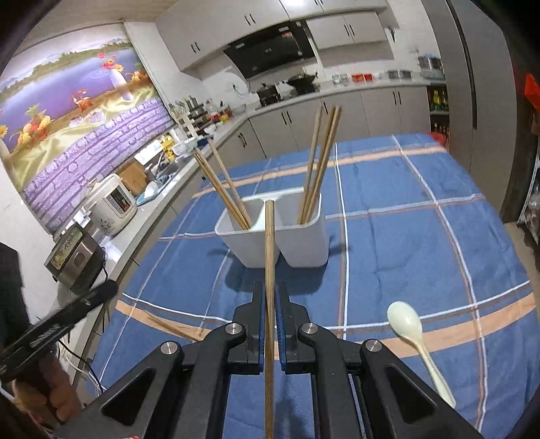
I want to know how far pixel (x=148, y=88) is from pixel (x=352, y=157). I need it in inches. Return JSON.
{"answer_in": 76.6}
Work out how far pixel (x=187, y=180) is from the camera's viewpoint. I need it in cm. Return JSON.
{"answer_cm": 110.7}
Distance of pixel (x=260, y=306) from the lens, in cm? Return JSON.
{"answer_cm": 9.4}
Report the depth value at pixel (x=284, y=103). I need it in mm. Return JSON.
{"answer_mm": 1783}
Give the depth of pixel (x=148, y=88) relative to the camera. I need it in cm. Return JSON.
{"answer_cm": 133.8}
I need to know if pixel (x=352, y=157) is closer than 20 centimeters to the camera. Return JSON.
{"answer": false}
